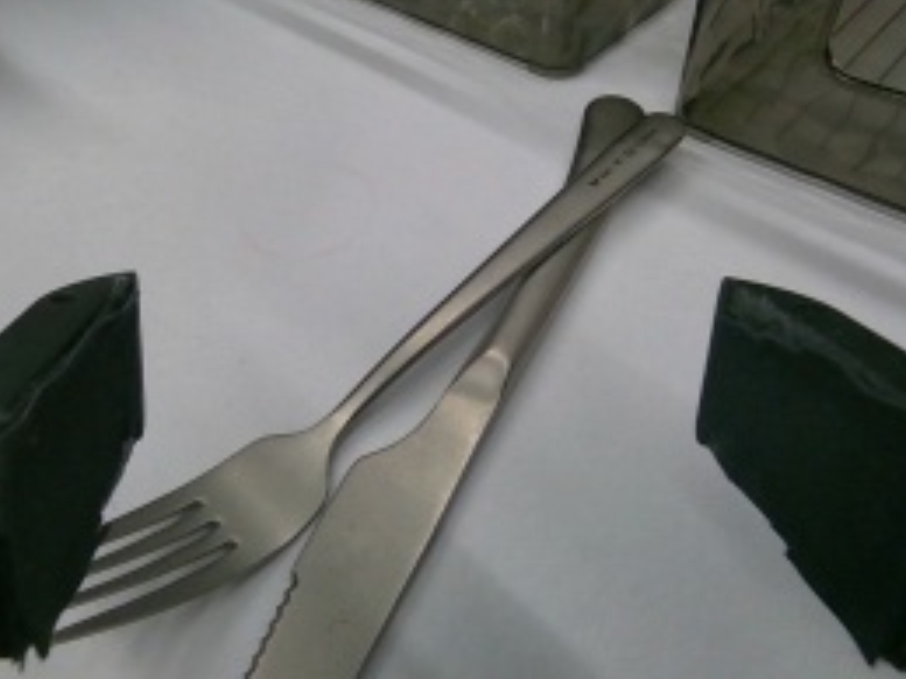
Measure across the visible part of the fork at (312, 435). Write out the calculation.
Physical size ≈ 18.6 cm
Opposite edges: (80, 636), (678, 119)
Size in pixels = √((678 − 80)² + (636 − 119)²) = 791 px
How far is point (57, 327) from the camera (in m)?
0.081
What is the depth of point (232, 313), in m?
0.188
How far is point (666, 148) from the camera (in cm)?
19.9
